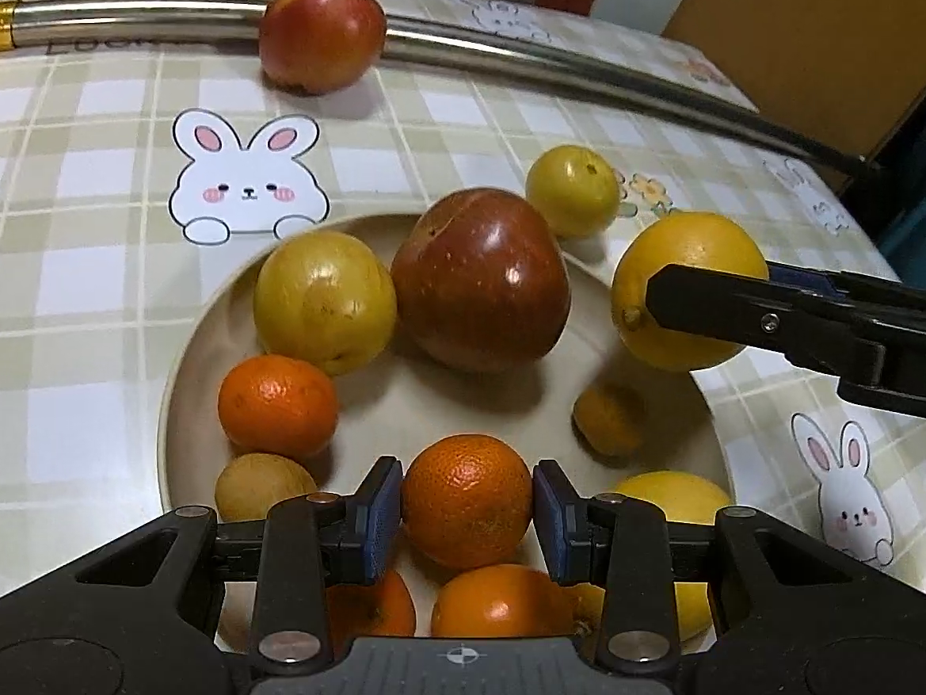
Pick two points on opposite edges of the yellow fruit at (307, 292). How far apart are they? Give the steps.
True size ≈ 4.4 cm
Endpoints: (259, 274), (394, 325)
Apparent size = √((394 − 259)² + (325 − 274)²) = 144 px
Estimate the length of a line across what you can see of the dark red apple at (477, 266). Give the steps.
True size ≈ 6.1 cm
Endpoints: (464, 190), (496, 371)
Apparent size = √((496 − 464)² + (371 − 190)²) = 184 px
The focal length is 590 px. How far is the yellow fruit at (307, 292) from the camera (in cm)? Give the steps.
Depth = focal length × true size / apparent size = 590 × 4.4 / 144 = 18.0 cm
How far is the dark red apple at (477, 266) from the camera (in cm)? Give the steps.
Depth = focal length × true size / apparent size = 590 × 6.1 / 184 = 19.6 cm
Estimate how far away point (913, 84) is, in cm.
51.6
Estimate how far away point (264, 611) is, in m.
0.068
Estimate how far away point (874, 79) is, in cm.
54.0
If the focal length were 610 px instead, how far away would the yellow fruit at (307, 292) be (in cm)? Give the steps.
Depth = focal length × true size / apparent size = 610 × 4.4 / 144 = 18.6 cm
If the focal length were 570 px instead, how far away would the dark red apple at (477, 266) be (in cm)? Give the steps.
Depth = focal length × true size / apparent size = 570 × 6.1 / 184 = 18.9 cm
